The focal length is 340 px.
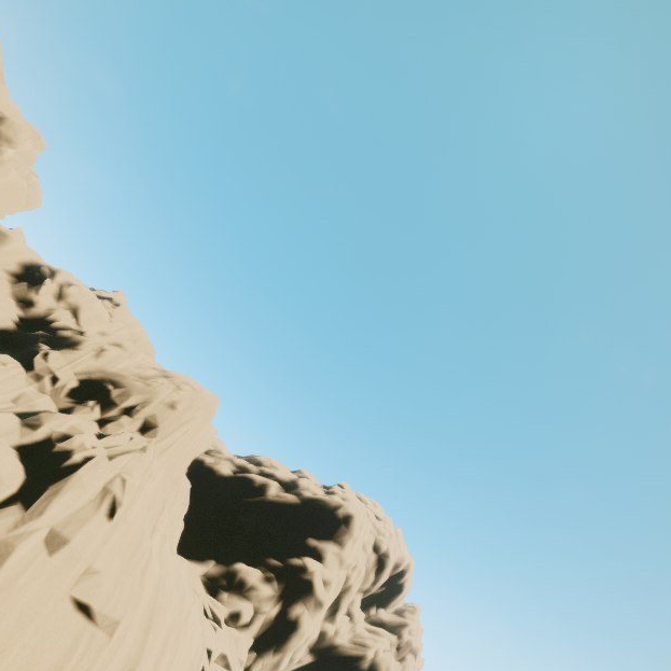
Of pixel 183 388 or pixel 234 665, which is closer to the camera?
pixel 234 665

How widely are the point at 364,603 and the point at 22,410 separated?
3496cm

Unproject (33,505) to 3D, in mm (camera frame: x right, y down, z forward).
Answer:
(-9567, 5403, 10957)

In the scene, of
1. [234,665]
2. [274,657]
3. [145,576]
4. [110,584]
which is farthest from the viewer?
[274,657]

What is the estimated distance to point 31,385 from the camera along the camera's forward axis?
18.0 meters

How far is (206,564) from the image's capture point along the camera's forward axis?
76.4 ft

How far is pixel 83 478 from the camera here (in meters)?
12.6

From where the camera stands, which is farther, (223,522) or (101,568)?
(223,522)

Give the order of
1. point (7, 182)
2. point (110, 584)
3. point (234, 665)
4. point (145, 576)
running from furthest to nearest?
point (7, 182) > point (234, 665) > point (145, 576) > point (110, 584)

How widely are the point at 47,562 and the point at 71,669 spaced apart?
282 centimetres

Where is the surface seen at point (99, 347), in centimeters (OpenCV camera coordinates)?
(-1596, 82, 2339)

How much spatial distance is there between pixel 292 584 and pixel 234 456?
13951 mm

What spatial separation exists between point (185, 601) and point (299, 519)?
15102 millimetres

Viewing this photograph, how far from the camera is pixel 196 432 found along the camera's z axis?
24170mm

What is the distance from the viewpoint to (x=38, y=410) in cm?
1620

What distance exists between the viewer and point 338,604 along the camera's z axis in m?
29.8

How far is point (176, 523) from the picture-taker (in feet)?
68.4

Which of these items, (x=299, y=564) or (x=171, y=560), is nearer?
(x=171, y=560)

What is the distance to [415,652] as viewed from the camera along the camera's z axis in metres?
33.6

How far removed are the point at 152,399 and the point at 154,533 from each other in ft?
27.6

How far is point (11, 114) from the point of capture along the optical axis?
2110 centimetres

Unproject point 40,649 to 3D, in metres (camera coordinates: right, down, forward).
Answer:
(-7.62, 8.12, 8.90)

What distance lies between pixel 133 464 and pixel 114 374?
9121 millimetres
